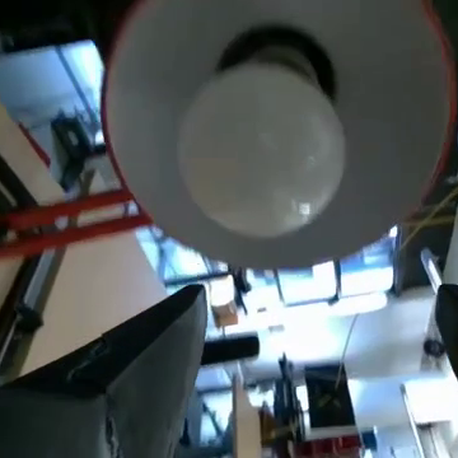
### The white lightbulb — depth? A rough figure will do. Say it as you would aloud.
five inches

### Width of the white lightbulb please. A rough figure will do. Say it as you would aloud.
two inches

